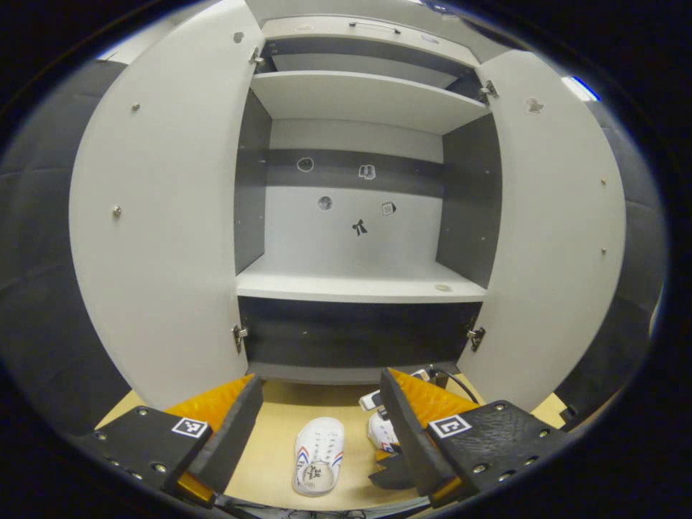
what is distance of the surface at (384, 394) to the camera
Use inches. 5.1
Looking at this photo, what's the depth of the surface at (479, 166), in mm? 453
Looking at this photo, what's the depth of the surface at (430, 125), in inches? 21.4
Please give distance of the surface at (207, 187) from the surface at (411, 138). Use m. 0.577
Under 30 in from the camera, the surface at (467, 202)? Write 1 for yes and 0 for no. 1
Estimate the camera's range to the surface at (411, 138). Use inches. 22.5
